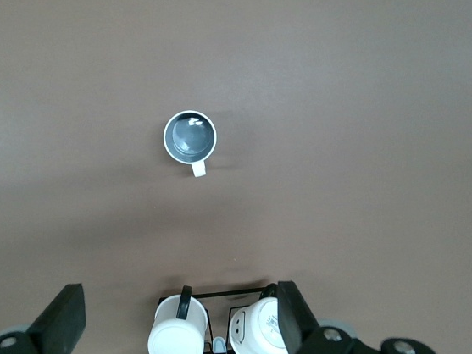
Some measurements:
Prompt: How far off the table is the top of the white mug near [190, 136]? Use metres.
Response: 0.043 meters

